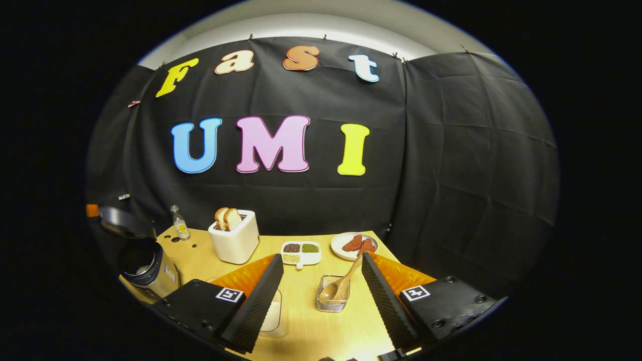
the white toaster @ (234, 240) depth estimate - 17 in.
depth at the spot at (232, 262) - 18 in.
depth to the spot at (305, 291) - 15 in.
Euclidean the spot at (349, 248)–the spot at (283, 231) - 15 in.
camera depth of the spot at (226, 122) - 25 in.
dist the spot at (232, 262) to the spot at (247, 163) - 20 in.
